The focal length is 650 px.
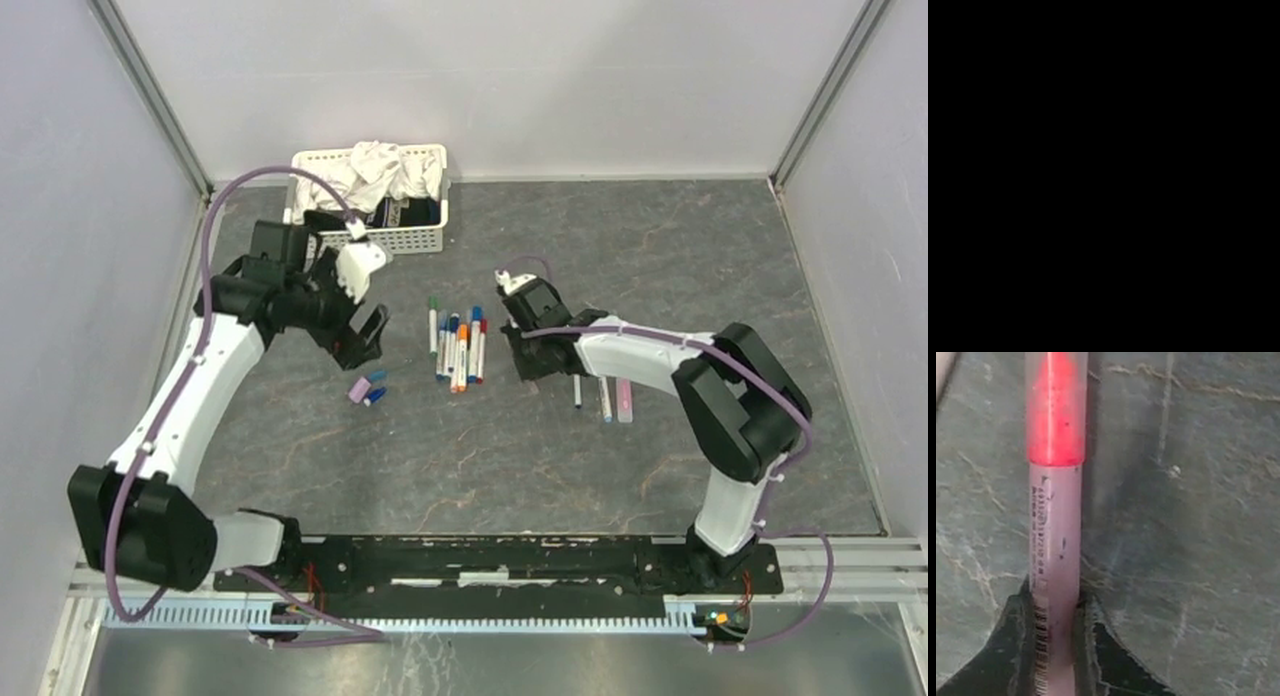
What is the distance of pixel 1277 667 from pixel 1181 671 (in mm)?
23

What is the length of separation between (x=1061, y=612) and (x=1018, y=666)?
0.104ft

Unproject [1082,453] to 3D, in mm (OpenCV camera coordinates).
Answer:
(-5, -14, 136)

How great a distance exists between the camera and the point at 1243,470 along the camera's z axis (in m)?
0.146

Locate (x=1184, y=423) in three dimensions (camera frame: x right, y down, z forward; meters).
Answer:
(0.016, -0.022, 0.142)

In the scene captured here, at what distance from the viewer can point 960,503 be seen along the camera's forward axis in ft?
0.475

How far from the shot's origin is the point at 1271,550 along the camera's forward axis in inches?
5.95

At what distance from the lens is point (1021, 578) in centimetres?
15.0

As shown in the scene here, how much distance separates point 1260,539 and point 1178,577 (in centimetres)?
2.1

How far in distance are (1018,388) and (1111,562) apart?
44 millimetres

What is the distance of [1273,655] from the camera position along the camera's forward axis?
15.8 centimetres

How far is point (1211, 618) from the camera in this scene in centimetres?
15.5

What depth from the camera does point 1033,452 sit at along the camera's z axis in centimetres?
13.4

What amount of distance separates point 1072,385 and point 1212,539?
4.8 cm

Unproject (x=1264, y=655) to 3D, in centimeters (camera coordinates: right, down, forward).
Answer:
(3.7, 3.2, 15.8)

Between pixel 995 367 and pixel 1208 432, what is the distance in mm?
48

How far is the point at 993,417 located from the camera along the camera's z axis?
0.140 m

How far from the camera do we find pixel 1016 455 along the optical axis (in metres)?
0.143
